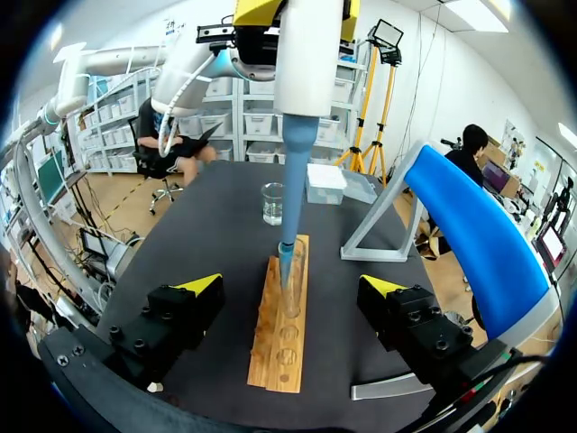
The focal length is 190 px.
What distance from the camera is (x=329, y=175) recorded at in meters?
0.548

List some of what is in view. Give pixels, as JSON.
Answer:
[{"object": "test tube", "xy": [295, 283]}, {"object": "glass beaker", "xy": [272, 203]}]

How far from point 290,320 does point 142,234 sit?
1.729 m

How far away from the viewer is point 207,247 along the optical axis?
0.380m

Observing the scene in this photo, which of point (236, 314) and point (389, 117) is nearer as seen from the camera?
point (236, 314)

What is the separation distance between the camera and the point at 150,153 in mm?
1188

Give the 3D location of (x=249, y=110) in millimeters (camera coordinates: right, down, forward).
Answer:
(-448, -1042, 1754)

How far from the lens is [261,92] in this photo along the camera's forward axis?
1.511 meters

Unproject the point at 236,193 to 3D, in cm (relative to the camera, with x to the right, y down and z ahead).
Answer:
(-16.7, -5.1, 55.2)

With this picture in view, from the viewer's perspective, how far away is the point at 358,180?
0.619 metres

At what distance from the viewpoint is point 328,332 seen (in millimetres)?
258

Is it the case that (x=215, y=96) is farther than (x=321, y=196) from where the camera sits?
Yes

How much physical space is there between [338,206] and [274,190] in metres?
0.203

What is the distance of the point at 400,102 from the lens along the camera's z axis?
5.911ft

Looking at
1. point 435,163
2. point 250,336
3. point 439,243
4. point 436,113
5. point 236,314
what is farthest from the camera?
point 436,113

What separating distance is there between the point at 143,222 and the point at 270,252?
5.634 feet

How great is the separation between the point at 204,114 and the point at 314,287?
204.4 cm

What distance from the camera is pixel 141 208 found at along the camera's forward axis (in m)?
1.556
